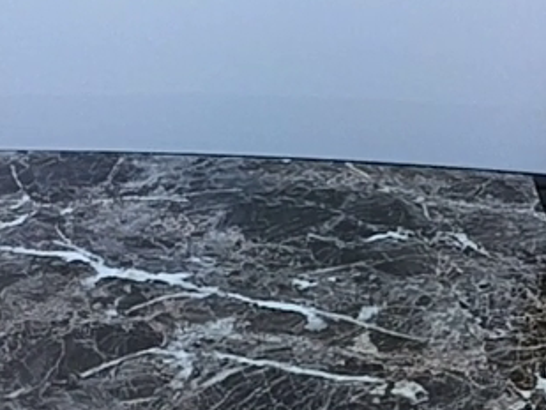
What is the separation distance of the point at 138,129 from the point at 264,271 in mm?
211

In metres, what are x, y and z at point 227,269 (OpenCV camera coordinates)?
(-0.027, 0.037, 0.351)

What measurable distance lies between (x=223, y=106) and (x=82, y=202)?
138 millimetres

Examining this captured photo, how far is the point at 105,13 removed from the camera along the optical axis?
45.3 cm

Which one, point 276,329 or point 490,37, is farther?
point 490,37

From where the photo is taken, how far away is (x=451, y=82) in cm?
44.7

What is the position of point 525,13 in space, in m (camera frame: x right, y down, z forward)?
(0.184, -0.146, 0.409)

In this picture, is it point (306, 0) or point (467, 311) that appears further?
point (306, 0)

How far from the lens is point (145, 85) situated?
48.0 centimetres

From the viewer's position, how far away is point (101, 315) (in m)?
0.319

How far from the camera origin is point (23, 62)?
48.3 cm

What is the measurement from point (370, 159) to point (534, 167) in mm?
139

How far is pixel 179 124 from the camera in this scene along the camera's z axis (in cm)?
49.2

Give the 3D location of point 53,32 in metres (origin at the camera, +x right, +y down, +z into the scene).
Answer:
(-0.183, -0.141, 0.467)

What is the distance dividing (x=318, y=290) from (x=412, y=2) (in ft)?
0.748

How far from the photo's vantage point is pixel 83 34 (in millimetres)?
464

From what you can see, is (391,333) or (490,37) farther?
(490,37)

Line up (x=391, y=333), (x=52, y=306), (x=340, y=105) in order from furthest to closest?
(x=340, y=105), (x=52, y=306), (x=391, y=333)

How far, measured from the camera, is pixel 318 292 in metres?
0.331

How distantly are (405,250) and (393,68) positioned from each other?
159 millimetres

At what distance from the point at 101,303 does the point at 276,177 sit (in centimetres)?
16.5

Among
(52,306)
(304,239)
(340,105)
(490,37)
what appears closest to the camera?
(52,306)

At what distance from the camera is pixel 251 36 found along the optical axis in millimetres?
450
